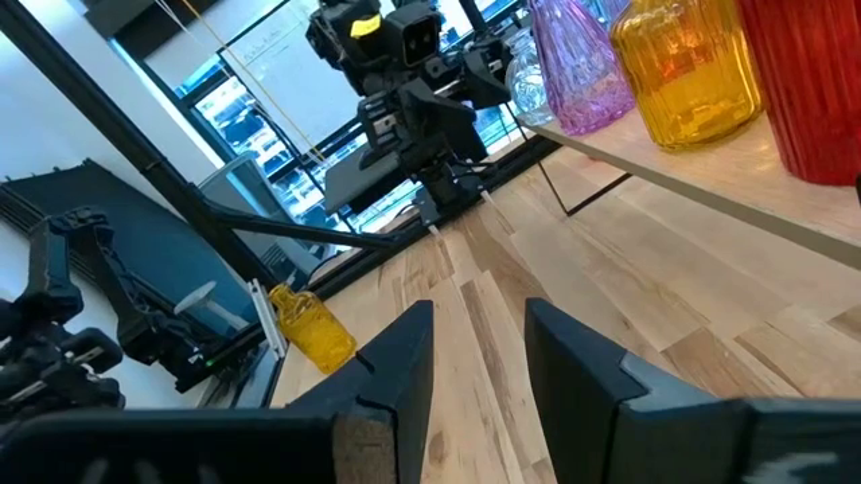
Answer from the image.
Prompt: Compared with the red vase seen at (802, 32), is the tall pink-purple vase seen at (589, 98) farther from the camera or closer to it?
Response: Farther.

Prompt: Should the gripper translate right or left in the image frame to increase separation from the tall pink-purple vase seen at (589, 98)?
Response: Left.

Prompt: In this photo, is the gripper on the left or the right side of the red vase seen at (802, 32)?
Response: Left.

